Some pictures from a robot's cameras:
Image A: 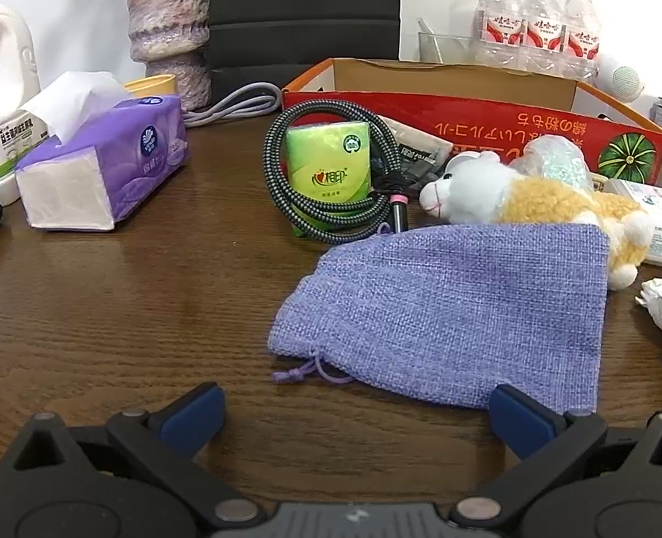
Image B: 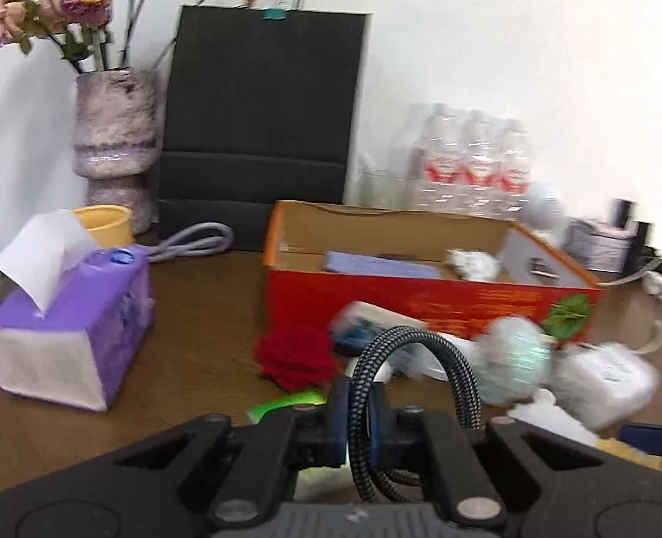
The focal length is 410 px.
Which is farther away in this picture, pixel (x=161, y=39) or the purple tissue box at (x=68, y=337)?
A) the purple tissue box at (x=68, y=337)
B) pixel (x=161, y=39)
B
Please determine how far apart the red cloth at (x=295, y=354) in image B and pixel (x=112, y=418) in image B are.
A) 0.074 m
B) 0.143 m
B
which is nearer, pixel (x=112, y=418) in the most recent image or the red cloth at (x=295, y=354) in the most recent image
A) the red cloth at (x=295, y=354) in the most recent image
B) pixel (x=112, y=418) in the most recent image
B
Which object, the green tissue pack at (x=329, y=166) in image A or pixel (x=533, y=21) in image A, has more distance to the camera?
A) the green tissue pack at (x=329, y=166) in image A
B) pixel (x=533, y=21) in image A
B
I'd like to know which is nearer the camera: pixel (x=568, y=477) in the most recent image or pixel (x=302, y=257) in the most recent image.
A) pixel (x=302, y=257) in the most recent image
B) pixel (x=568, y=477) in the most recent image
B
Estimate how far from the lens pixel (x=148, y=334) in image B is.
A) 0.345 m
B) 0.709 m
A
